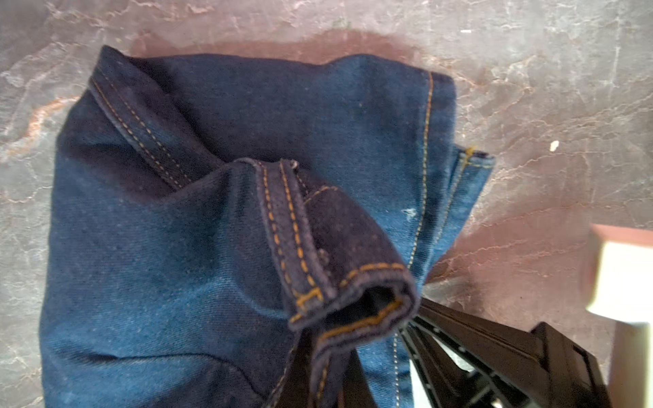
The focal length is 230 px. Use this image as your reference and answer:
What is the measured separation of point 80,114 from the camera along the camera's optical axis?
116 mm

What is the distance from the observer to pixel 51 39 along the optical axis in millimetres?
142

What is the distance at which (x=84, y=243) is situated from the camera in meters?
0.100

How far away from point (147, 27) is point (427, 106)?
0.574 ft

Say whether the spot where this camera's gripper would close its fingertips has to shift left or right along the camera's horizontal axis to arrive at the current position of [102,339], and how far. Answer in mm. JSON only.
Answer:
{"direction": "left", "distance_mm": 97}

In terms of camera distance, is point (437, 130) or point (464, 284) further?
point (464, 284)

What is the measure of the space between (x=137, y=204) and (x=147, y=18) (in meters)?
0.119

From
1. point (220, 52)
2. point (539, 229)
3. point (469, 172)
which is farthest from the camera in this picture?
point (539, 229)

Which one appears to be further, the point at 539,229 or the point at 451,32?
the point at 539,229

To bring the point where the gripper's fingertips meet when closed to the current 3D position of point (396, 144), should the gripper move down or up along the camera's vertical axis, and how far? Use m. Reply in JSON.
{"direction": "up", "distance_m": 0.079}

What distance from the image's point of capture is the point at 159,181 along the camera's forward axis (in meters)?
0.116

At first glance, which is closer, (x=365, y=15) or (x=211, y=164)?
(x=211, y=164)

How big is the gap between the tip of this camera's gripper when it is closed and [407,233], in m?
0.068

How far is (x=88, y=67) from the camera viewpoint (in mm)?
145

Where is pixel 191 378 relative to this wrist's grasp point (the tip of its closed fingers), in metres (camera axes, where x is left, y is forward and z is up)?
(0.071, 0.030, -0.038)

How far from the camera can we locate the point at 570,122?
16.1 centimetres

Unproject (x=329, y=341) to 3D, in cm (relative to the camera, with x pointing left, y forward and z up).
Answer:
(-0.1, 7.0, -4.0)

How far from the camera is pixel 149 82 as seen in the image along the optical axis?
12.6cm

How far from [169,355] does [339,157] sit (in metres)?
0.128

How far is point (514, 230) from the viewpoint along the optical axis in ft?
0.559

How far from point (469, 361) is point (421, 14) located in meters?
0.195

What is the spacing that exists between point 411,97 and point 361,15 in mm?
70

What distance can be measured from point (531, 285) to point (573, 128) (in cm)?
11.2

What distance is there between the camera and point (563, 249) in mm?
174

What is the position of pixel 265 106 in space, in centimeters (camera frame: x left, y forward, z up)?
(3.4, 13.1, 5.1)

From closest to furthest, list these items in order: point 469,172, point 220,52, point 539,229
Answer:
point 469,172 < point 220,52 < point 539,229

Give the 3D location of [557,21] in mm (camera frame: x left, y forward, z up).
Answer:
(-155, 152, 112)
